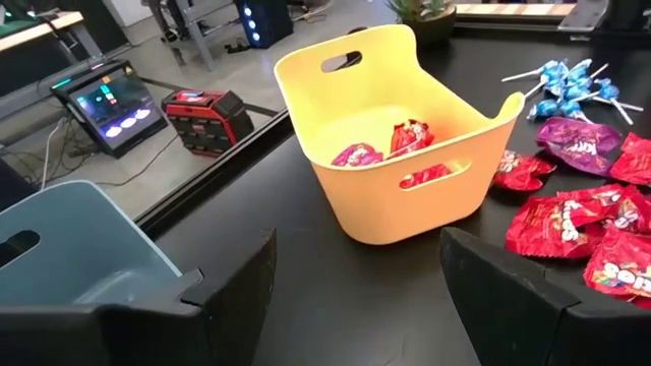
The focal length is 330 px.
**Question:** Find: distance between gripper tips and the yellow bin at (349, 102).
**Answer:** I'd put it at 15.8 inches.

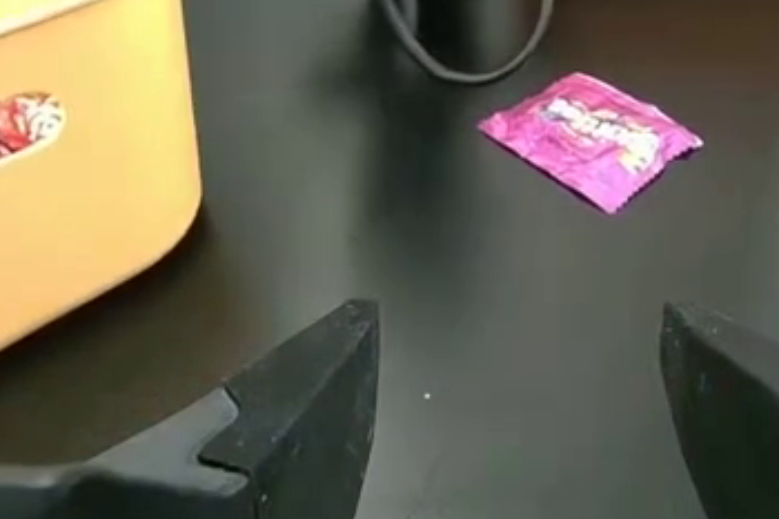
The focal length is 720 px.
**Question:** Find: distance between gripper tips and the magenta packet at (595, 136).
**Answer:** I'd put it at 9.7 inches.

